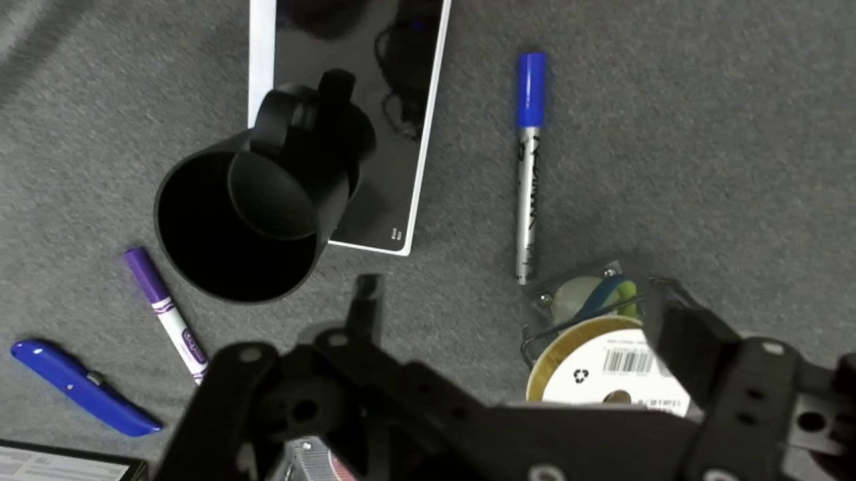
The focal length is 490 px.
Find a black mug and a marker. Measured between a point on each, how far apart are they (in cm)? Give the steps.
Black mug: at (251, 202), depth ≈ 31.5 cm
Marker: at (530, 74), depth ≈ 31.1 cm
Gap across the image ≈ 19.6 cm
Depth gap = 31.5 − 31.1 = 0.4 cm
Straight-line distance = √(gap across the image² + depth gap²) = √(19.6² + 0.4²) = 19.6 cm
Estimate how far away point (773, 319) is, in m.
0.396
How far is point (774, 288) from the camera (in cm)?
38.5
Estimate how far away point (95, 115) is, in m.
0.339
